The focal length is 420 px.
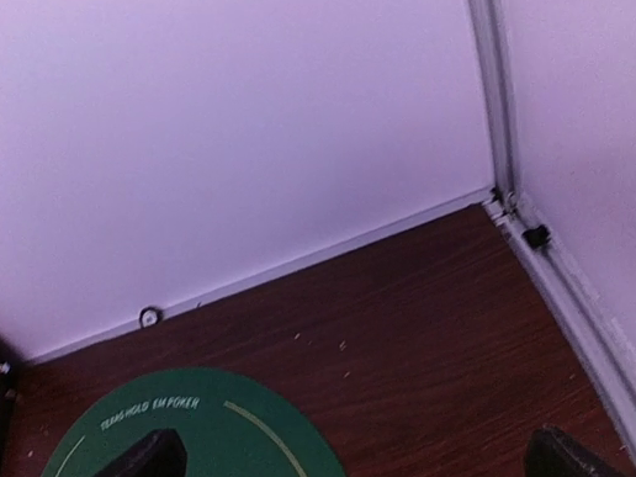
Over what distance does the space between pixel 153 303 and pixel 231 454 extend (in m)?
0.27

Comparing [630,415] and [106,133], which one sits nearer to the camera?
[630,415]

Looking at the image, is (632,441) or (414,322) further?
(414,322)

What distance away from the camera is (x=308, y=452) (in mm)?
372

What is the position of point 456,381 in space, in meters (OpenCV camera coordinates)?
(0.132, 0.139, 0.373)

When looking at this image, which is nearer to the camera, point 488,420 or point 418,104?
point 488,420

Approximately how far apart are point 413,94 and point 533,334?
0.28 meters

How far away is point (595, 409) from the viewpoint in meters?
0.29

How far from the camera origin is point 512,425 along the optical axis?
12.58 inches

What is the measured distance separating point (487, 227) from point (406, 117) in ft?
0.56

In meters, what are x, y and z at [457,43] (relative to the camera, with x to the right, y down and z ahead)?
(0.147, -0.209, 0.397)

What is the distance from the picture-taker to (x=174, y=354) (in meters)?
0.53

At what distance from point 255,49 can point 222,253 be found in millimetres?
266

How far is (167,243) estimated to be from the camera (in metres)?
0.52

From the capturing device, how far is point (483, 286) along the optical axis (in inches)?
17.09

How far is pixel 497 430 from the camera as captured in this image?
323 millimetres

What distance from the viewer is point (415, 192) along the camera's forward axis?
0.52 m

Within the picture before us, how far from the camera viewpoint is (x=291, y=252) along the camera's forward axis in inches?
21.60

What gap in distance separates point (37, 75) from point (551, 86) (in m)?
0.51

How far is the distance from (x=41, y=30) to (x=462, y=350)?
0.54m

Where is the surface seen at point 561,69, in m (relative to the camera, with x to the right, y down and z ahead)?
(0.208, -0.147, 0.297)

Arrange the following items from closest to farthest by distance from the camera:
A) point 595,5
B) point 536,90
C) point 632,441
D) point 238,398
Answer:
point 595,5
point 632,441
point 536,90
point 238,398

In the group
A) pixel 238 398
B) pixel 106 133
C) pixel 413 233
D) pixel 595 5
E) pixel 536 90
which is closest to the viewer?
pixel 595 5
